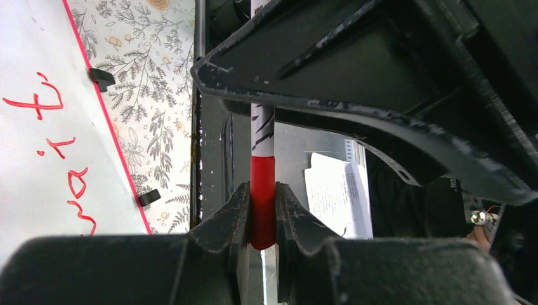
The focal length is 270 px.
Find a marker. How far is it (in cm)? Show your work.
Pixel: (262, 112)
Edges: (250, 176), (274, 176)
Size in the image = 274 − 250 = 24 px
Actual size ≈ 1.0 cm
Depth = focal length × actual size / size in the image = 270 × 1.0 / 24 = 11.2 cm
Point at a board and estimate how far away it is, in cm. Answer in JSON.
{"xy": [68, 190], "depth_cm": 20.7}
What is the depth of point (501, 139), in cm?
8.5
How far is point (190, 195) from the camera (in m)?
0.40
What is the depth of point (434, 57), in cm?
9.0
